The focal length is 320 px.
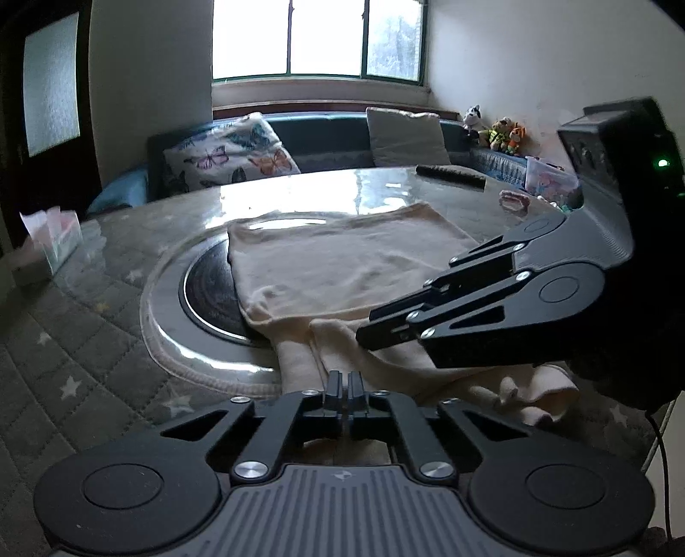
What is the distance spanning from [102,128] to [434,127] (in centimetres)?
220.1

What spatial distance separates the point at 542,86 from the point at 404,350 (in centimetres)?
247.5

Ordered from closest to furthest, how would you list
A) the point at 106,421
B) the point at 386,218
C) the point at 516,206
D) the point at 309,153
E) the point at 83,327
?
the point at 106,421 < the point at 83,327 < the point at 386,218 < the point at 516,206 < the point at 309,153

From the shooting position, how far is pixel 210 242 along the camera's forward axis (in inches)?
14.86

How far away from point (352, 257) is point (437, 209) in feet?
0.745

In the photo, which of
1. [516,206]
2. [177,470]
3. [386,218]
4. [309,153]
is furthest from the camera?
[309,153]

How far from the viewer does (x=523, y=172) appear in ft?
5.966

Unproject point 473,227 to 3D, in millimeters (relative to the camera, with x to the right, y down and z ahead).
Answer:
(191, -111, 439)

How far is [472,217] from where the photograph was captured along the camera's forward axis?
0.472 metres

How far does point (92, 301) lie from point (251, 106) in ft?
7.106

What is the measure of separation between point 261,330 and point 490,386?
0.167 meters

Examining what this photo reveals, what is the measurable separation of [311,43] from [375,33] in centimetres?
65.9

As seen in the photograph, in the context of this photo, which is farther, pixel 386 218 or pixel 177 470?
pixel 386 218

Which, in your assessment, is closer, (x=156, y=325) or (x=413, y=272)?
(x=156, y=325)

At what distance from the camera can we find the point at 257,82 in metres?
2.031

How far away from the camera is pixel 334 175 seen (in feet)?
2.046

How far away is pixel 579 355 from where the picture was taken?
0.099 meters

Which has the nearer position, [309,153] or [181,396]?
[181,396]

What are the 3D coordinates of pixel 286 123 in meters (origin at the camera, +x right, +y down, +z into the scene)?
(-0.353, -1.071, 1.680)

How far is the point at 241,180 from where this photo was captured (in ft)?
4.582

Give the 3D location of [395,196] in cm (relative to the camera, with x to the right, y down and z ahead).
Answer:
(8.8, -18.4, 53.0)

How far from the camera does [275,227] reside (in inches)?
16.04

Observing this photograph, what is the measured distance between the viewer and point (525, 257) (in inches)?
5.89
